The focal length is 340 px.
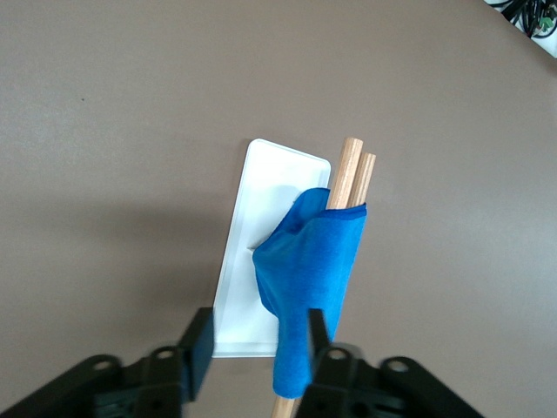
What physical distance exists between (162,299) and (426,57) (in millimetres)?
475

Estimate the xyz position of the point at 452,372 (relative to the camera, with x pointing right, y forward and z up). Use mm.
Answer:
(298, 580, -277)

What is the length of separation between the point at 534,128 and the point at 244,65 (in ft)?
1.91

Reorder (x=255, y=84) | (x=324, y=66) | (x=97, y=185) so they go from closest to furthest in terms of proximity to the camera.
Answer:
(x=97, y=185)
(x=255, y=84)
(x=324, y=66)

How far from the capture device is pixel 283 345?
27.6 cm

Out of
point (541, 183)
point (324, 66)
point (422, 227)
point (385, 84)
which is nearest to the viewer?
point (324, 66)

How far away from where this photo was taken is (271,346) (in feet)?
1.32

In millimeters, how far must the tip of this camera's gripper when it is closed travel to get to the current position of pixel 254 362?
261

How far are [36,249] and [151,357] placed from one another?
9.47 inches

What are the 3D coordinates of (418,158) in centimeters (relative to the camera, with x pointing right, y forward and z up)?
(20.0, 49.1, 7.9)

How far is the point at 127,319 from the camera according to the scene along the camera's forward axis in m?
0.33

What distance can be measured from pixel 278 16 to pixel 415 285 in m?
0.41

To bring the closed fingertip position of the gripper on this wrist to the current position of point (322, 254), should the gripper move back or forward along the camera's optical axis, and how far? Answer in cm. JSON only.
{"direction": "forward", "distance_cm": 10.1}

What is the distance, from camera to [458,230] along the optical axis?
549 mm

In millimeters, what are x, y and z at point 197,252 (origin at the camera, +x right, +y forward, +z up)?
(-88, 354, -42)

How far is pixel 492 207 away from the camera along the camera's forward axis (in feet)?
1.93

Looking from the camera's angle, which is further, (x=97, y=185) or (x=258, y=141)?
(x=258, y=141)

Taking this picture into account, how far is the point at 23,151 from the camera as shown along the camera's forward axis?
279 millimetres

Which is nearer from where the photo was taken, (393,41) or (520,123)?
(393,41)

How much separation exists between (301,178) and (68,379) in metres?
0.32

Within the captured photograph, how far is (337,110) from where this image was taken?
1.373ft

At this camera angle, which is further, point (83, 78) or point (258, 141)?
point (258, 141)

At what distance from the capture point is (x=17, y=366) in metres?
0.29

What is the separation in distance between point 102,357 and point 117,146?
24.4 centimetres

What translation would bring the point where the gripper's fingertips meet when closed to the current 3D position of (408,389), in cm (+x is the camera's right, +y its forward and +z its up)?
(4.7, -6.7, 1.1)

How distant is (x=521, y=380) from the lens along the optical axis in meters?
0.69

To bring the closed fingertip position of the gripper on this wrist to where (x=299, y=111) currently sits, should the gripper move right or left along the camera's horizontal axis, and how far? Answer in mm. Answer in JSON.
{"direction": "right", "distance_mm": 32}
